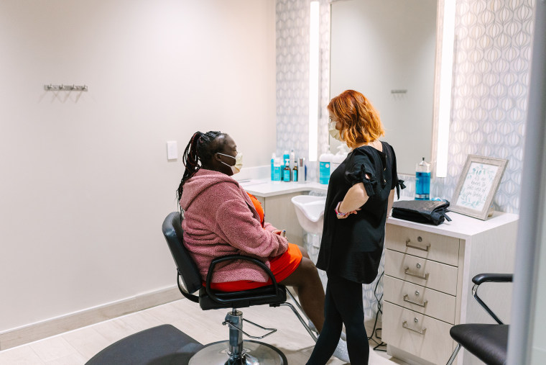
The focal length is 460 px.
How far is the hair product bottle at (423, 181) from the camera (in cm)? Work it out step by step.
Opposite edges: (423, 157), (422, 199)
Physical size ≈ 21.8 cm
Size in the image = √((423 − 422)² + (199 − 157)²) = 42 px
Distance = focal length × physical size ÷ size in the image = 460 × 21.8 ÷ 42 = 238.8 cm
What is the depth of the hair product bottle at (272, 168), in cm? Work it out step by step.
Opposite edges: (273, 153), (271, 180)
Physical size ≈ 19.4 cm
Size in the image = √((273 − 271)² + (180 − 153)²) = 27 px
Distance = focal length × physical size ÷ size in the image = 460 × 19.4 ÷ 27 = 330.5 cm
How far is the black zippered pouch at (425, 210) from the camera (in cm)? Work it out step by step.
Opposite edges: (391, 216), (450, 217)
Physical size ≈ 26.7 cm
Size in the image = √((450 − 391)² + (217 − 216)²) = 59 px
Distance = focal length × physical size ÷ size in the image = 460 × 26.7 ÷ 59 = 208.2 cm
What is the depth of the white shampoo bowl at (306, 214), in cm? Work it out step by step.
Opposite edges: (308, 195), (308, 233)
Physical size ≈ 19.0 cm
Size in the image = 233 − 195 = 38 px
Distance = focal length × physical size ÷ size in the image = 460 × 19.0 ÷ 38 = 230.0 cm
